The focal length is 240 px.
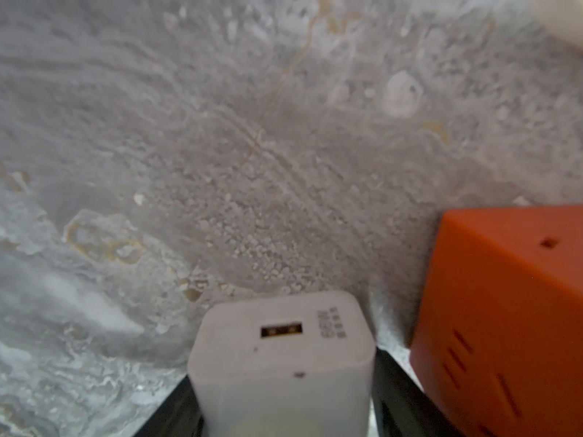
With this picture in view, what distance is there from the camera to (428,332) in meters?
0.080

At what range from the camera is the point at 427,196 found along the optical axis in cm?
7.5

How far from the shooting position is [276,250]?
0.258 ft

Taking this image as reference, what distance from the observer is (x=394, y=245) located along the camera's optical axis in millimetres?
80

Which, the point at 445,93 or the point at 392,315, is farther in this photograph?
the point at 392,315

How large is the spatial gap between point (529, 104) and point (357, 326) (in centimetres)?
7.4

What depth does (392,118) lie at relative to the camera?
0.066 metres

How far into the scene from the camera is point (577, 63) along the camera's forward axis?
0.064 metres

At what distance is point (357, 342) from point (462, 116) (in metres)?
0.064

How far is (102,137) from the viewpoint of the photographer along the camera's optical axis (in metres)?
0.065

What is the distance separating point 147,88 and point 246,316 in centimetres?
6.5

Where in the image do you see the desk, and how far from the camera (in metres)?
(215,132), 0.066 metres

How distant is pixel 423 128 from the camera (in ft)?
0.221

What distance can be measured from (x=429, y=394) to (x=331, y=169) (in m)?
0.078

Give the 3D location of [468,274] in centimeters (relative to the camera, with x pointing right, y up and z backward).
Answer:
(4.6, -1.4, -6.3)

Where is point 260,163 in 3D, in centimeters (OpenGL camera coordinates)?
(-0.9, 1.4, -6.9)
